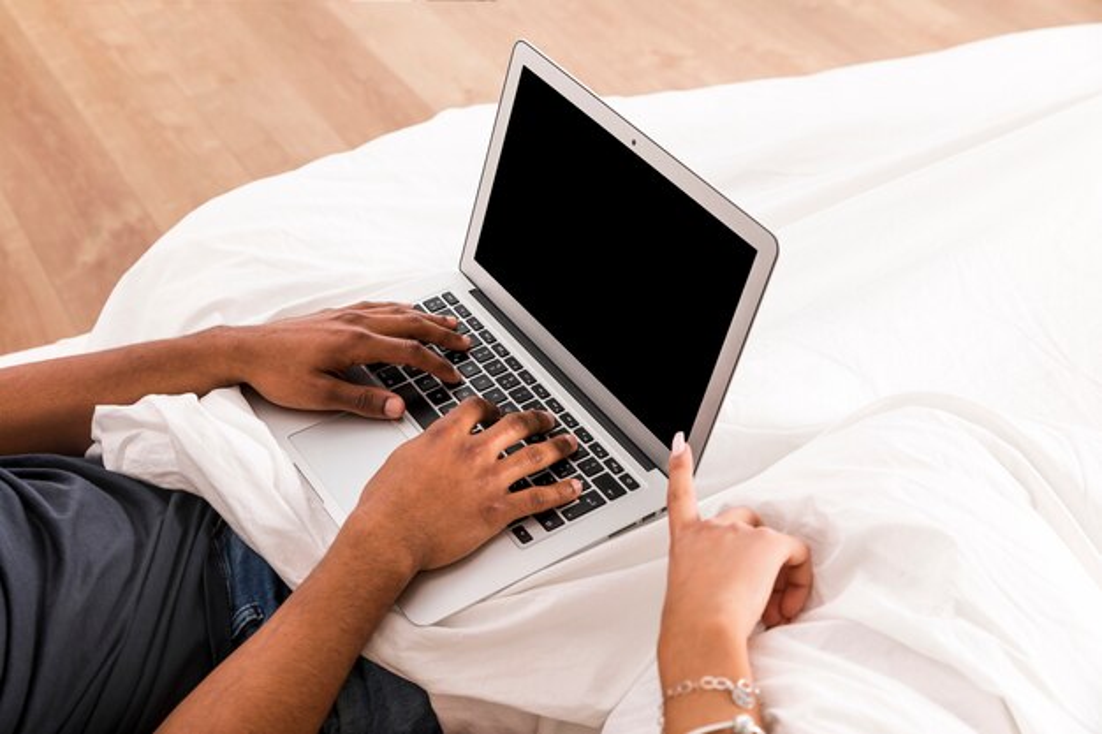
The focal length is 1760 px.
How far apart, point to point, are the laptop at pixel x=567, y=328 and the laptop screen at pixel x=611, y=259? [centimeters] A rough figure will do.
8 centimeters
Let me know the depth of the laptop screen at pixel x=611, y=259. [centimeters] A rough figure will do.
133 centimeters
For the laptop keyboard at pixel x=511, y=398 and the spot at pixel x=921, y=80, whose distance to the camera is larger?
the spot at pixel x=921, y=80
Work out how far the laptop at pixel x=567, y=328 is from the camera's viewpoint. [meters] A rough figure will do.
1.38 meters
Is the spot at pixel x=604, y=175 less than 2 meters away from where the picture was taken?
yes
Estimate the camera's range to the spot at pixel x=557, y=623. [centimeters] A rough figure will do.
124 centimeters
